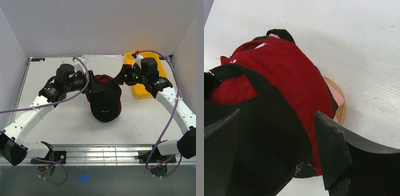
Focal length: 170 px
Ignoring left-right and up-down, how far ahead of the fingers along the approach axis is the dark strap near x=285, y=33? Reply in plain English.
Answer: In the pointing direction, the distance still to close between the jaws and the dark strap near x=285, y=33 is 14.0 centimetres.
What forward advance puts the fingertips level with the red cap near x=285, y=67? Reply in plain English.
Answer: Only counting the approach direction, the red cap near x=285, y=67 is forward of the fingertip plane by 6.1 centimetres.
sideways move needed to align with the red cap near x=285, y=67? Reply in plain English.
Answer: The left-right offset of the red cap near x=285, y=67 with respect to the end effector is 0.6 centimetres right.
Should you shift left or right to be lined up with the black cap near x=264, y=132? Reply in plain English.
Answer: Measured against the claw, the black cap near x=264, y=132 lies left.
